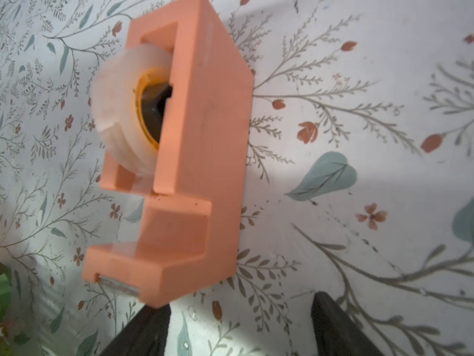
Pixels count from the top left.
For the tape roll at (140,67) versus the orange dispenser at (180,257) in the camera frame, the vertical direction is up.
As seen in the photo, from the orange dispenser at (180,257) the gripper is off to the right.
The correct sideways move for the gripper to avoid the tape roll at (140,67) is to the right.
